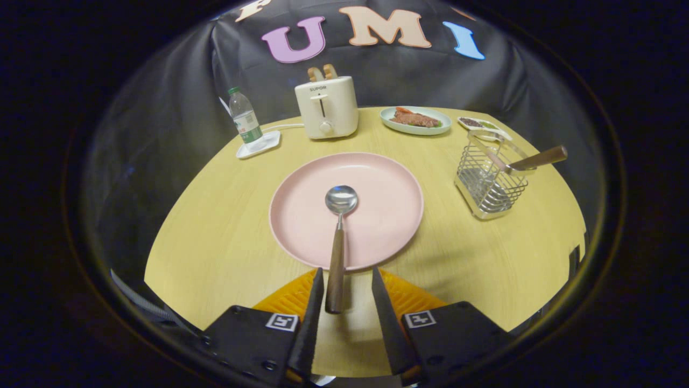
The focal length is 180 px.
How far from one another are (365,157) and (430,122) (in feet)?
0.72

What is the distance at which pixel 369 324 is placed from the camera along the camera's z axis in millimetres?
129

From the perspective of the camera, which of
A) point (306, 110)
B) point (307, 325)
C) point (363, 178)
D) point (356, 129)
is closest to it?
point (307, 325)

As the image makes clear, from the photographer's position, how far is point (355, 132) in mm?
431

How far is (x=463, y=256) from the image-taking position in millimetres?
166

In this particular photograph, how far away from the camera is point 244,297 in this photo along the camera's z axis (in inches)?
6.21

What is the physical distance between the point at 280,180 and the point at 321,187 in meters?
0.10

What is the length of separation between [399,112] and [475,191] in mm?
389

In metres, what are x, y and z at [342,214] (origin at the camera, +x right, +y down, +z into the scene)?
(-0.008, 0.020, 0.227)

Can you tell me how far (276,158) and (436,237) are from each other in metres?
0.38

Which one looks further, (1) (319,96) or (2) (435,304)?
(1) (319,96)

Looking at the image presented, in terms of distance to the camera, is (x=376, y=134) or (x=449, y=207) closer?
(x=449, y=207)

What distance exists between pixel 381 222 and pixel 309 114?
31.4 centimetres

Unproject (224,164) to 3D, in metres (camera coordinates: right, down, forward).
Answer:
(-0.382, -0.131, 0.434)

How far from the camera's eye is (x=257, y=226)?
24.3cm

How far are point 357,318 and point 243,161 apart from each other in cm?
48.1

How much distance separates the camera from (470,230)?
0.19m

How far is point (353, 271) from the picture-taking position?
0.18 metres

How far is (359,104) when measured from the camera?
0.66 metres

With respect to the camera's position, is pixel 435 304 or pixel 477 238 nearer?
pixel 435 304

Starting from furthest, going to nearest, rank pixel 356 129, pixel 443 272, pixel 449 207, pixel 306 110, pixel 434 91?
pixel 434 91 > pixel 356 129 > pixel 306 110 > pixel 449 207 > pixel 443 272

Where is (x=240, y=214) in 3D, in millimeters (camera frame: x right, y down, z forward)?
(-187, 27, 267)

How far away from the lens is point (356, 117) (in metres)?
0.40
